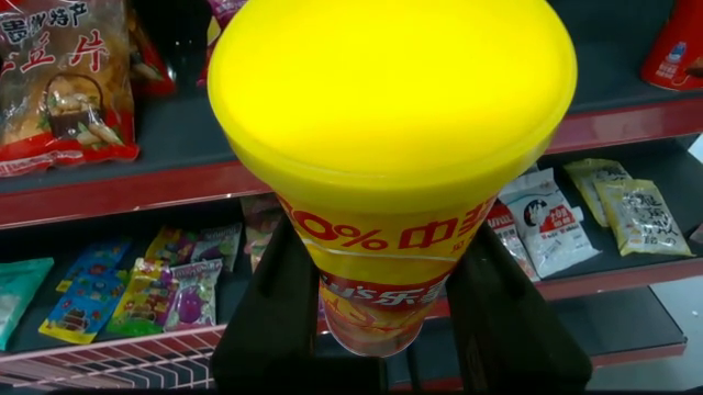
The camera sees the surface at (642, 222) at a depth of 746 millimeters.
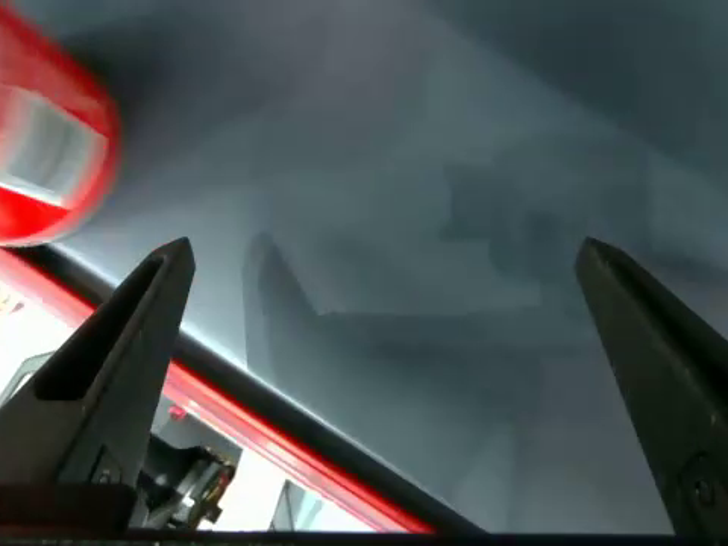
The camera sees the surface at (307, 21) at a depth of 171 millimeters.
